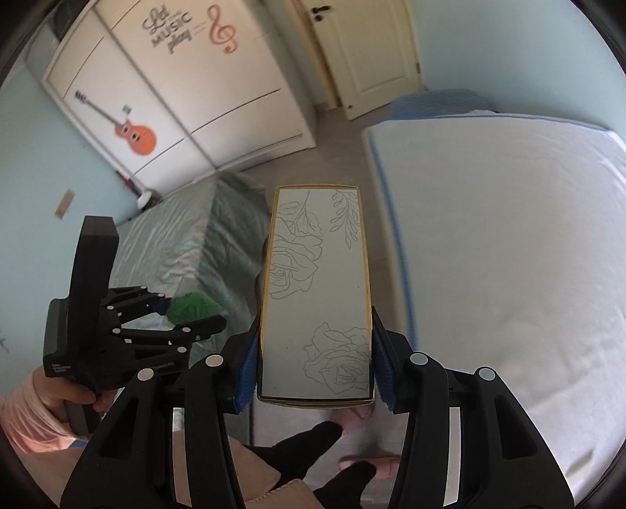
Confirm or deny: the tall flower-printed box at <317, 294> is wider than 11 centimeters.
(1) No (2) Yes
(1) No
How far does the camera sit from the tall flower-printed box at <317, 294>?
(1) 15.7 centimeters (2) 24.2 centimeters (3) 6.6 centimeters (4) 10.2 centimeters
(4) 10.2 centimeters
